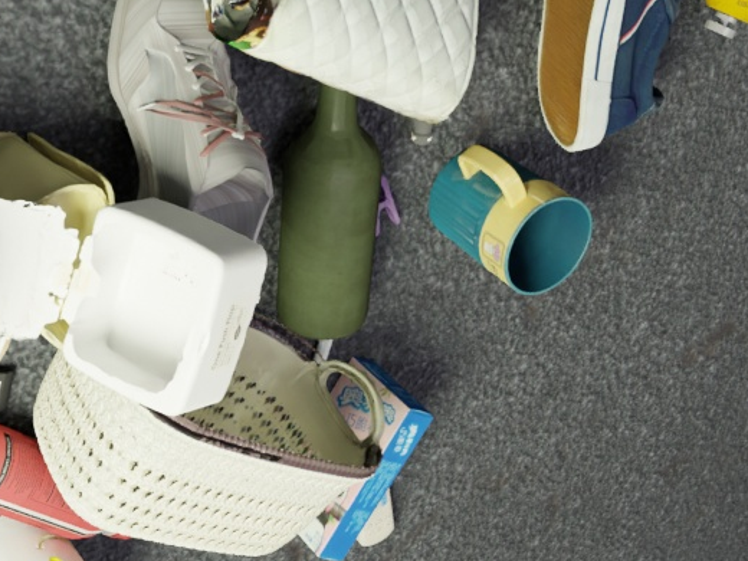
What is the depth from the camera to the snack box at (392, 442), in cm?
112.3
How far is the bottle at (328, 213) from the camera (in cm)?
96.8
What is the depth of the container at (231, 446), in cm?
96.0
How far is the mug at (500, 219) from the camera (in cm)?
102.8
